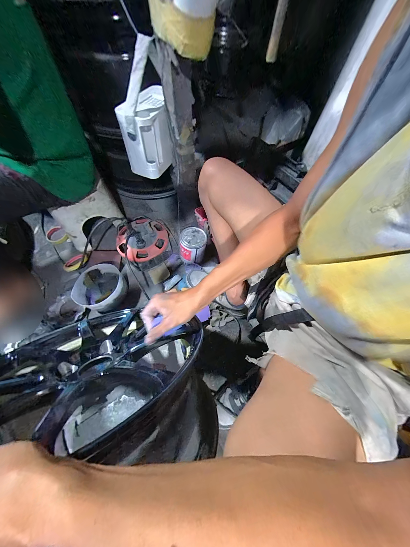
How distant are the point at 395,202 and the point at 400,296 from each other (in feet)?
0.27

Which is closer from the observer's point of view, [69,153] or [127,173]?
[69,153]

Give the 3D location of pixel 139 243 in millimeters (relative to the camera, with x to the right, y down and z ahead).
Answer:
(-250, -112, 694)

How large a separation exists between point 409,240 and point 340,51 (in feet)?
3.87

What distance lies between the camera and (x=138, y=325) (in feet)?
1.81

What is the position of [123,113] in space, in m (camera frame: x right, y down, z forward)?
(-0.193, -0.380, 0.433)

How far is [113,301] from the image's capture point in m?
0.61

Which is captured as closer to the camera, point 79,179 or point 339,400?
point 339,400

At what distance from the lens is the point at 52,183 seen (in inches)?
19.74

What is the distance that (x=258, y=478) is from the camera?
14.4 centimetres

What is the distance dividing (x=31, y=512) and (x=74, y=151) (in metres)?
0.92

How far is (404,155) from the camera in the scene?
0.14 metres

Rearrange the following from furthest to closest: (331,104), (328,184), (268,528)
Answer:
(331,104)
(328,184)
(268,528)

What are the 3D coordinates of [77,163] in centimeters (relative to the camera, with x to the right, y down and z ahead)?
(-36.8, -31.7, 52.5)

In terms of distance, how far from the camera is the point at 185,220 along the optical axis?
0.77 metres

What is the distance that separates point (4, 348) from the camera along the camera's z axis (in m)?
0.58

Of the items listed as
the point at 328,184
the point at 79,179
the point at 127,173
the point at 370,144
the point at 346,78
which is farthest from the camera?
the point at 127,173

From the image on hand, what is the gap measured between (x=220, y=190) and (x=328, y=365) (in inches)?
16.25

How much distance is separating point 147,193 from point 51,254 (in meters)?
0.49

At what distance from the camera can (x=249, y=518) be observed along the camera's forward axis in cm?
12.1

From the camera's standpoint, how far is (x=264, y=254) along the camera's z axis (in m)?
0.34

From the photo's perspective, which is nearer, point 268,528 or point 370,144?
point 268,528

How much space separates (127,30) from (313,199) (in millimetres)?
676
